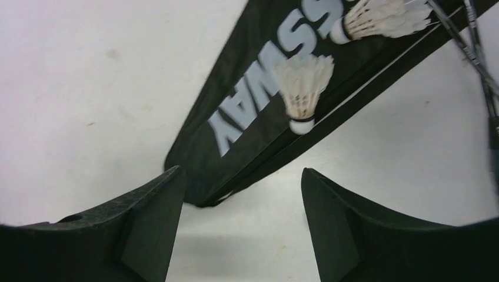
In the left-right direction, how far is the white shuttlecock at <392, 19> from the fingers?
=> Right by 12.6 cm.
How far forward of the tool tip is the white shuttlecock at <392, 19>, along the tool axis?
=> About 13.5 cm.
